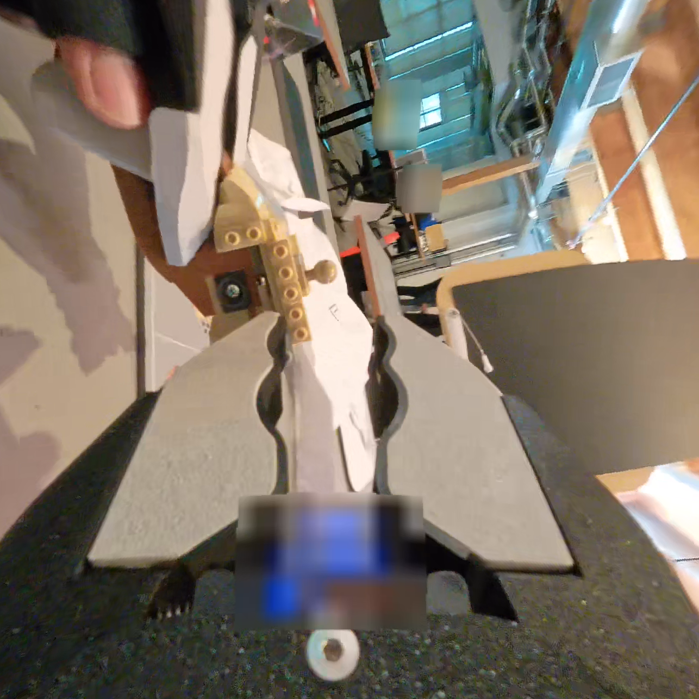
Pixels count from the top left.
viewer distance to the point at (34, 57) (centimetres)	19.5
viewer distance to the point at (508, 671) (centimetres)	4.9
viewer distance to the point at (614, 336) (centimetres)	63.2
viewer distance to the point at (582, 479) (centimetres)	7.8
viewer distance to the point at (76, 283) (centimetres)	19.2
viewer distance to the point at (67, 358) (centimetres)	17.9
